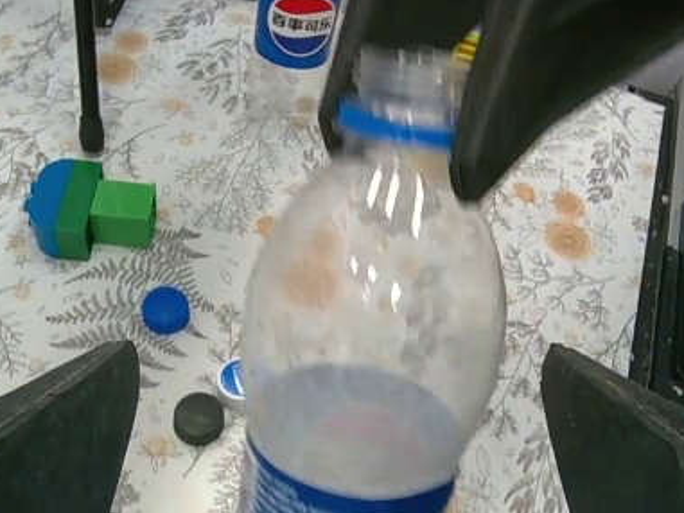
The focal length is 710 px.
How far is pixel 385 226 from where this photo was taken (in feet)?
0.461

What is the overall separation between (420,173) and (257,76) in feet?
1.454

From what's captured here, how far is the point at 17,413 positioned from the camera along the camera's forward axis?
101mm

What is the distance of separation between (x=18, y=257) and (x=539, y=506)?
37.3cm

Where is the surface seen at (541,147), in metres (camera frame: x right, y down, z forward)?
(0.179, -0.097, 0.634)

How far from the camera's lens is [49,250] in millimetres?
469

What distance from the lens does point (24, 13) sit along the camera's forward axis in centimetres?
62.2

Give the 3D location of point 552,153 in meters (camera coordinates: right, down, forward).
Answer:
(0.188, -0.092, 0.631)

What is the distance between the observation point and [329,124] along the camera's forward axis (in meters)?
0.157

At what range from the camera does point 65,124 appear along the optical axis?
551 millimetres

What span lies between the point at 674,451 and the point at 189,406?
0.358 m

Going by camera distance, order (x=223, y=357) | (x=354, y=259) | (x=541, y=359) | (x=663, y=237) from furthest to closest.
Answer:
(x=663, y=237)
(x=541, y=359)
(x=223, y=357)
(x=354, y=259)

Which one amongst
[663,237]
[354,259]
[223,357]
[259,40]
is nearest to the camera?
[354,259]

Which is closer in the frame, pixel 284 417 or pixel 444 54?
pixel 284 417

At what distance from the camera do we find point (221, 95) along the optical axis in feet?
1.970

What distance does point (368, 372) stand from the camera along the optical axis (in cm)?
14.2

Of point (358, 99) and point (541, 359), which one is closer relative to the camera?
point (358, 99)

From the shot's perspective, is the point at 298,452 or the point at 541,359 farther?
the point at 541,359

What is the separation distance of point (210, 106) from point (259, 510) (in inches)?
18.57

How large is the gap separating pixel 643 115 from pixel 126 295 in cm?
51.9

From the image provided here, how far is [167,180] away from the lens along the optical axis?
533 mm

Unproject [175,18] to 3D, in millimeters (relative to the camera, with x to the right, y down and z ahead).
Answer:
(-154, -219, 653)

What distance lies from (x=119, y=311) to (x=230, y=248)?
0.090 m
